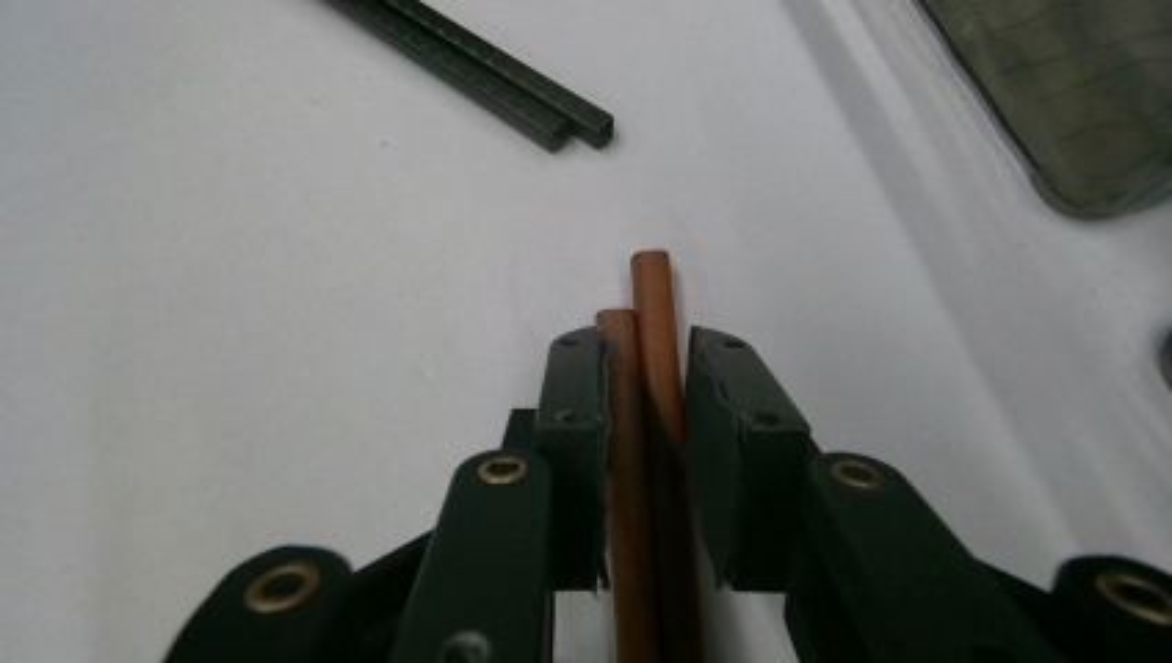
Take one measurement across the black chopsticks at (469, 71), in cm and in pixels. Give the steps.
Physical size ≈ 1.2 cm
Edge pixels: (458, 90), (486, 43)
Size in the image = √((486 - 458)² + (90 - 43)²) = 55 px
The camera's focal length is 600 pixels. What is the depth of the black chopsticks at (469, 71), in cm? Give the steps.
Depth = focal length · physical size / size in the image = 600 · 1.2 / 55 = 13.1 cm
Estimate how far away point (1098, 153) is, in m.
0.11
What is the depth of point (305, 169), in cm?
13.3
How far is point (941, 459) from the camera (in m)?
0.11
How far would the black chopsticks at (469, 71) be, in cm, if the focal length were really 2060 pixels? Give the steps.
Depth = focal length · physical size / size in the image = 2060 · 1.2 / 55 = 44.9 cm
